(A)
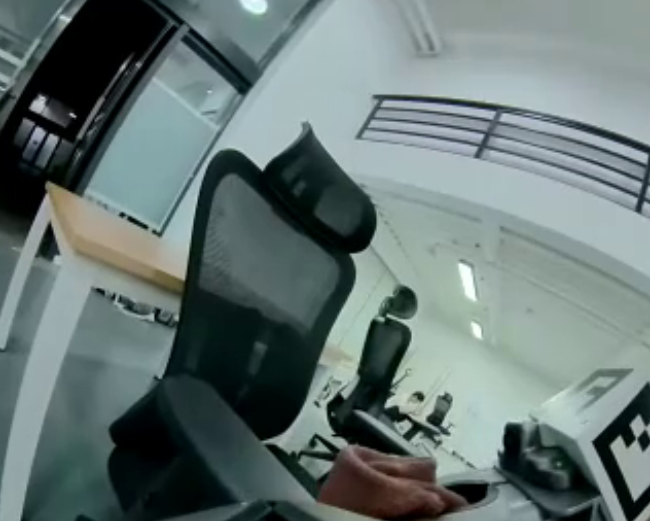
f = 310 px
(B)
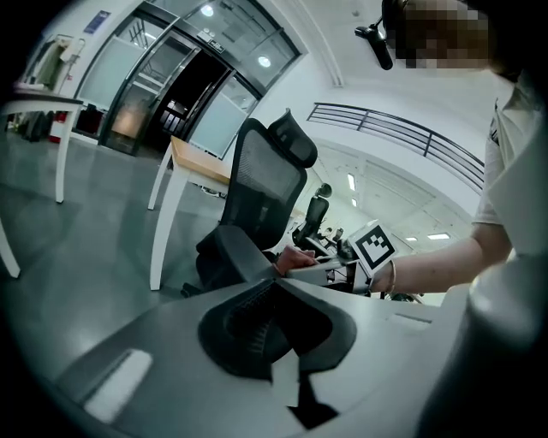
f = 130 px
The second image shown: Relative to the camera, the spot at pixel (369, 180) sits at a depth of 3.327 m.
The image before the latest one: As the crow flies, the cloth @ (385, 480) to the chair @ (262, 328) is 0.501 m.
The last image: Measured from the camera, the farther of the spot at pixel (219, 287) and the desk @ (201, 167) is the desk @ (201, 167).
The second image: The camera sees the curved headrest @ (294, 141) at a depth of 0.555 m.
